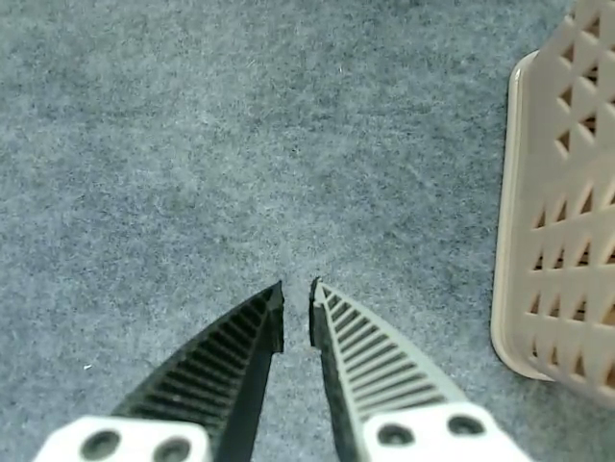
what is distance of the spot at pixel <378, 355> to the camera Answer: approx. 9.6 centimeters
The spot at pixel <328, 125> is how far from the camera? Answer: approx. 20.3 centimeters
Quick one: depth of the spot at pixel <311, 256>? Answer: approx. 19.6 centimeters
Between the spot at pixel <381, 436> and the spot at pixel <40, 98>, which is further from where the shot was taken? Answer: the spot at pixel <40, 98>
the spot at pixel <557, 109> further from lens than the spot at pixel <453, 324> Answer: no
